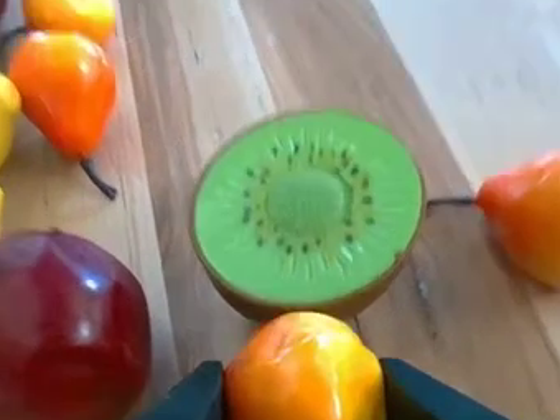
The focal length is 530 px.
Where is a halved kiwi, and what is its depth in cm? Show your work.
Pixel: (307, 210)
Opposite edges: (194, 218), (423, 209)
Apparent size = sqrt((423 - 194)**2 + (218 - 209)**2) = 229 px
True size ~ 4.8 cm
Distance = focal length * true size / apparent size = 530 * 4.8 / 229 = 11.1 cm
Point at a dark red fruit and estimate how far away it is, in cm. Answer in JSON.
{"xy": [37, 336], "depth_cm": 9.7}
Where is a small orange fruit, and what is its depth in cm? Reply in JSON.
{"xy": [303, 374], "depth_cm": 8.9}
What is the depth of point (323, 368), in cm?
9.0
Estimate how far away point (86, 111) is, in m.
0.16
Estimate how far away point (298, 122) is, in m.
0.12
